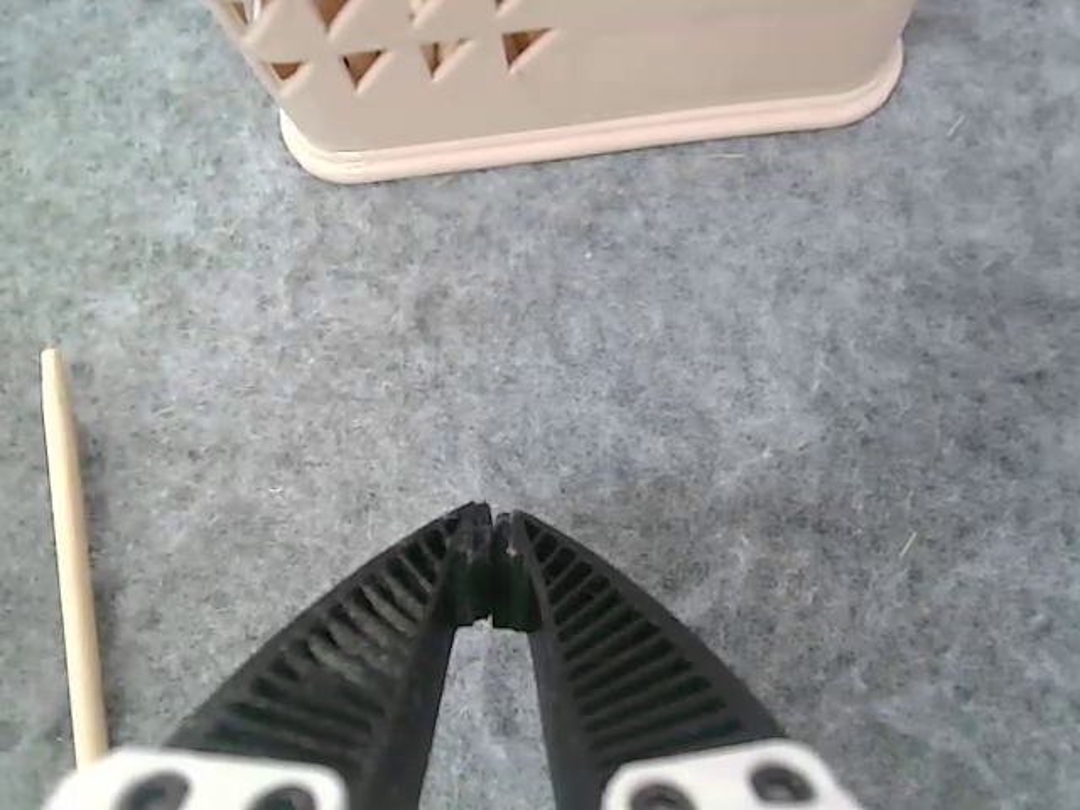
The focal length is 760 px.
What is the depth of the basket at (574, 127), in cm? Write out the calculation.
Physical size ≈ 13.6 cm
Opposite edges: (270, 91), (891, 91)
Size in the image = 891 − 270 = 621 px
Depth = focal length × physical size ÷ size in the image = 760 × 13.6 ÷ 621 = 16.6 cm
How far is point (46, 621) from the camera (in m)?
0.16
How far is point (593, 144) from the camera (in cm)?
17.7
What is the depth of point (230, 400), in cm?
17.1
